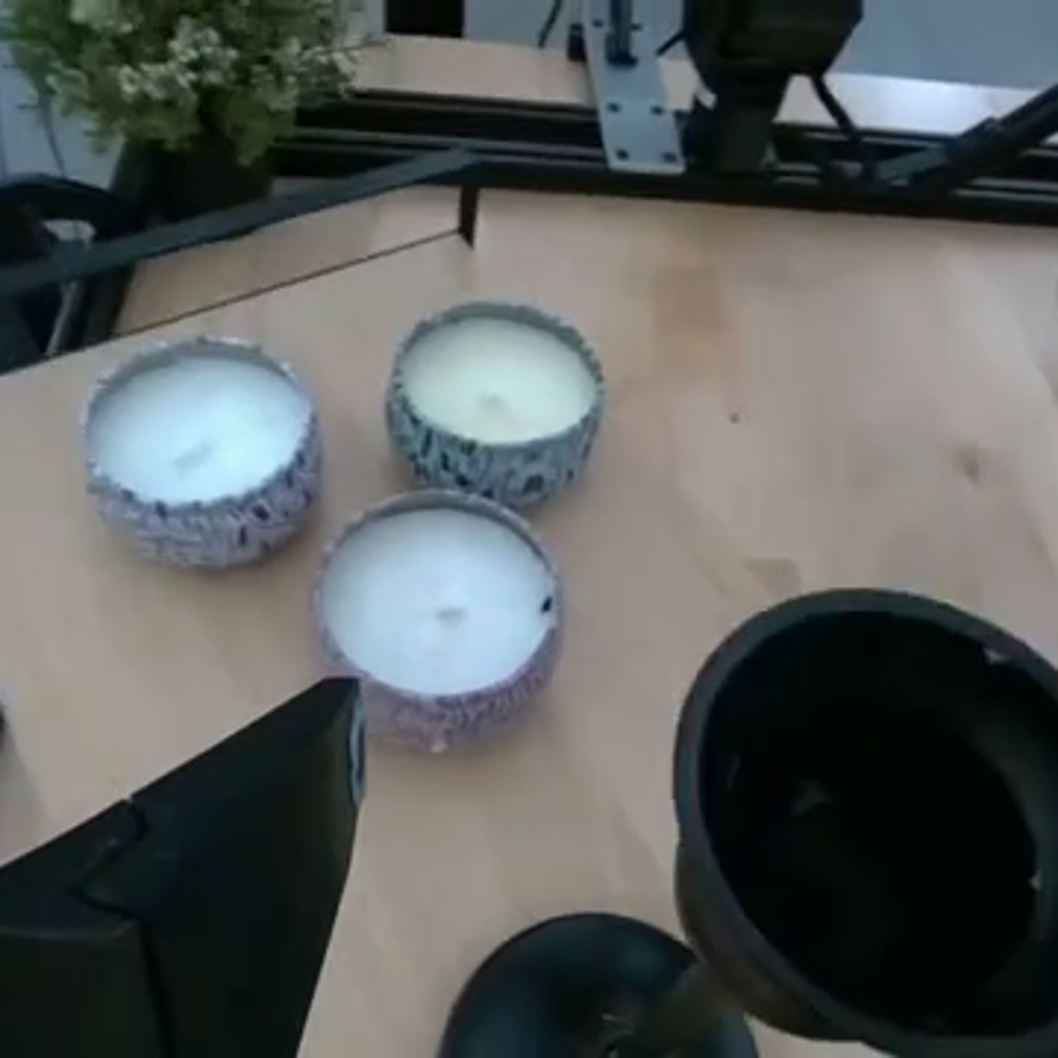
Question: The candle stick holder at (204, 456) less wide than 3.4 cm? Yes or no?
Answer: no

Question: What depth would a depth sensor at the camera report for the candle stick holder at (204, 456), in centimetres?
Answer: about 24.3 cm

